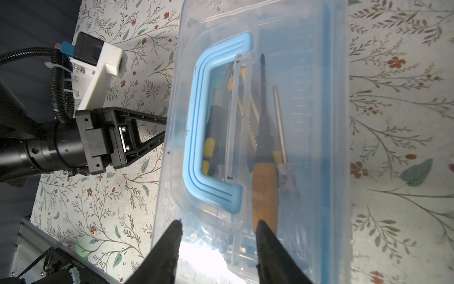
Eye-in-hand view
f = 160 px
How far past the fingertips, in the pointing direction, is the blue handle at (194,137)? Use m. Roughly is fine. roughly 0.06 m
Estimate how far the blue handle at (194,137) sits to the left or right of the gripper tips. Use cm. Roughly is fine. left 2 cm
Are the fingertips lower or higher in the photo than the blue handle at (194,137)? lower
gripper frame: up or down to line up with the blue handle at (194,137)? up
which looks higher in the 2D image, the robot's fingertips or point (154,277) the robot's fingertips
